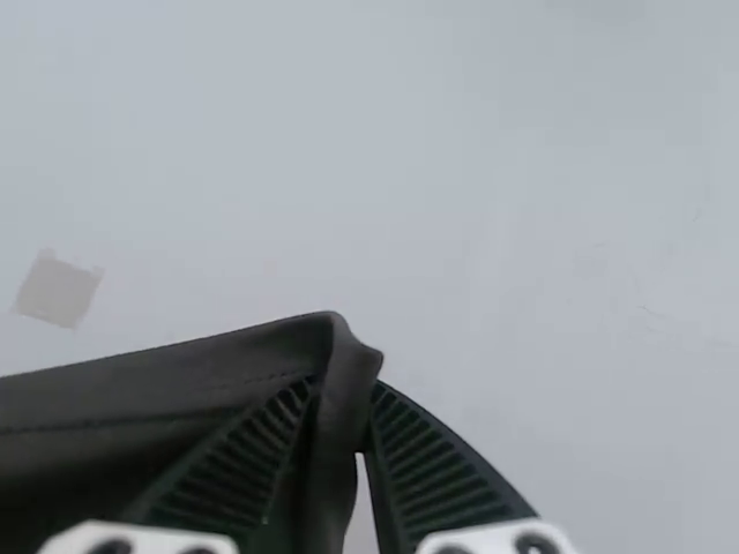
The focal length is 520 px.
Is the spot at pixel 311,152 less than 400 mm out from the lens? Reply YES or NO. NO
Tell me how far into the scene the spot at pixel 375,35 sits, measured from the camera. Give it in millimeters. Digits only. 498
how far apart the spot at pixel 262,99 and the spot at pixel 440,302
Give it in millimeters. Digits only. 258
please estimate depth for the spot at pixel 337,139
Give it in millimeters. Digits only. 498
